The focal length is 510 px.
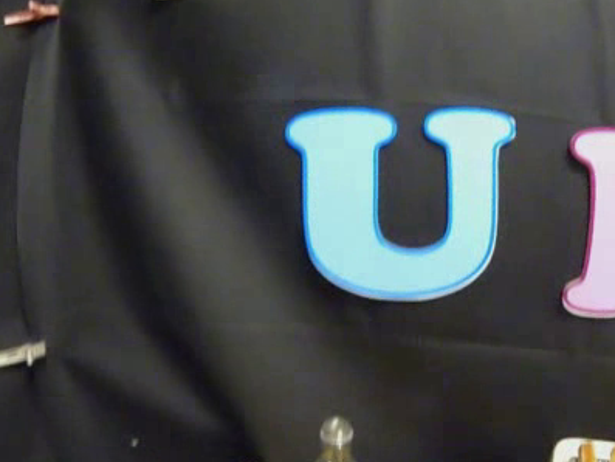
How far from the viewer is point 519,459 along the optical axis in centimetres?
62.1

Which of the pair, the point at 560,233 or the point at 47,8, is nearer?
the point at 560,233

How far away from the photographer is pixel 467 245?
662mm

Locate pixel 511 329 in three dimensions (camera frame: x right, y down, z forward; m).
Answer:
(0.289, 0.147, 0.642)

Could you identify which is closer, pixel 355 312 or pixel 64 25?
pixel 355 312

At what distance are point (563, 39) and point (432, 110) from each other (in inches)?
9.76

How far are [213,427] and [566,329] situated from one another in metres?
0.59

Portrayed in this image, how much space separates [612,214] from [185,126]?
2.204ft

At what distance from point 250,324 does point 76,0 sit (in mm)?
813

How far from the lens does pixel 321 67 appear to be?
731 millimetres

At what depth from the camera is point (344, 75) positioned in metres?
0.72

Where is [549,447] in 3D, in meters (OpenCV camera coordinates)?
(0.368, 0.347, 0.609)

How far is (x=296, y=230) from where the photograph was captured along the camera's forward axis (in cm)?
74.1

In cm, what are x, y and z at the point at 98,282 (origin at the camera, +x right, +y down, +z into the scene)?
(-36.4, 9.2, 80.5)

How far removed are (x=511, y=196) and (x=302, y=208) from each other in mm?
304

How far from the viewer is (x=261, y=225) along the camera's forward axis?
2.486ft

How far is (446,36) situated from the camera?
2.212ft

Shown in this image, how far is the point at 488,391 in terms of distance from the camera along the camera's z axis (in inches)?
25.38

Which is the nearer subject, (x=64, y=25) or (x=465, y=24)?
(x=465, y=24)

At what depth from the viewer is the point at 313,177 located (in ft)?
2.41

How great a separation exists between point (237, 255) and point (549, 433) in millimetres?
564
